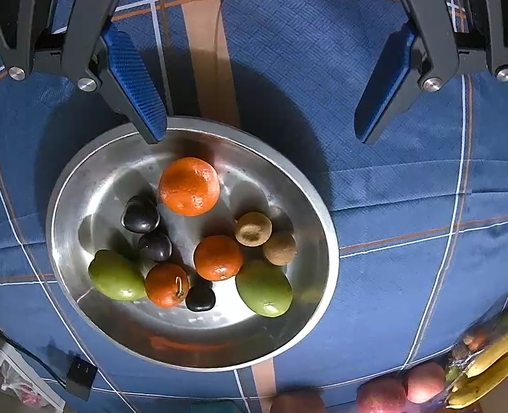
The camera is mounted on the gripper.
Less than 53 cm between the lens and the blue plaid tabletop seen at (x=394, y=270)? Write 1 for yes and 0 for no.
1

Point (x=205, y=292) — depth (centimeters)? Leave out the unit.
22.2

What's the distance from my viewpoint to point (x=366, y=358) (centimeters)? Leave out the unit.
29.6

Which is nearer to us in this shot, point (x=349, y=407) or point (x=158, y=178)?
point (x=158, y=178)

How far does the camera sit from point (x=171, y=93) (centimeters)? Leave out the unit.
17.0

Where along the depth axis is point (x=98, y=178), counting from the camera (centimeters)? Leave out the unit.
18.4

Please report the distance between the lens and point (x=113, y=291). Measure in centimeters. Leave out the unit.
19.1

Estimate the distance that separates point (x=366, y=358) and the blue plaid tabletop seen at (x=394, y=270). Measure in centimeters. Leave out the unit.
14.6

